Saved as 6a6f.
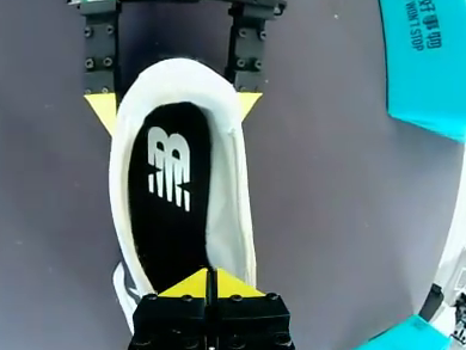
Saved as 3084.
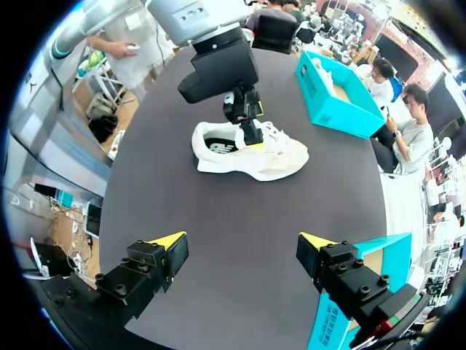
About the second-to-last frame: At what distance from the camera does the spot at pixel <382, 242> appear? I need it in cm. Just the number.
31.1
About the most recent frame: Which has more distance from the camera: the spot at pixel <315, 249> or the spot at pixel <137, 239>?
spot at pixel <137, 239>
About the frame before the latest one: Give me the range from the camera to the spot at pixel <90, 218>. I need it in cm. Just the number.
19.1
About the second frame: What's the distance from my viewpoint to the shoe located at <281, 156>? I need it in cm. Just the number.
32.9
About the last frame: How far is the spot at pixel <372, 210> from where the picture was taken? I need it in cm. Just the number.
38.8
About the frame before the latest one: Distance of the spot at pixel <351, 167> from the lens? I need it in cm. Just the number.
26.5
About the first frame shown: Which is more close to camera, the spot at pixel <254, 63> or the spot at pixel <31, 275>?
spot at pixel <254, 63>
